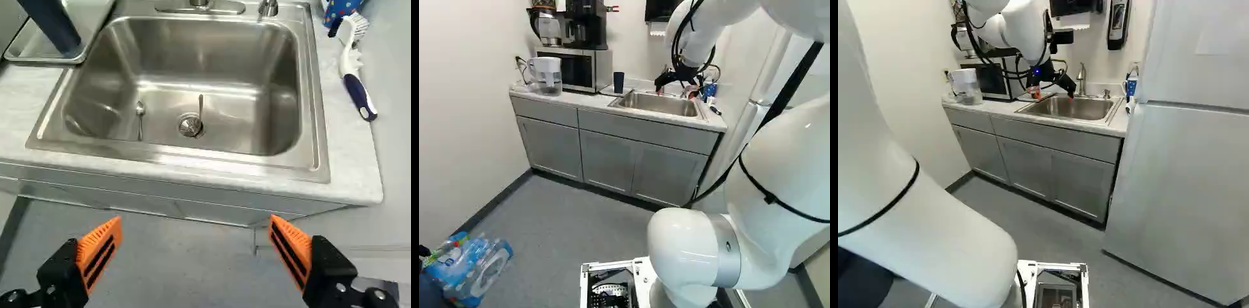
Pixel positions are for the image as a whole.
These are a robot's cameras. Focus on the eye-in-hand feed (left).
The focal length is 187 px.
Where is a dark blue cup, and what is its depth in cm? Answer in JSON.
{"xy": [46, 18], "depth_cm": 42.2}
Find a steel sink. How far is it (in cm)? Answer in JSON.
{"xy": [237, 112], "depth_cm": 66.9}
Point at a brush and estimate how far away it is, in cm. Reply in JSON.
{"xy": [352, 65], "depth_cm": 42.0}
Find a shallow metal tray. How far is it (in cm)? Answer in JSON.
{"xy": [90, 15], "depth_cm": 55.0}
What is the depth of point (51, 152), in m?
0.40
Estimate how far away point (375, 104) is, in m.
0.38
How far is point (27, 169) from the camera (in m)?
0.44
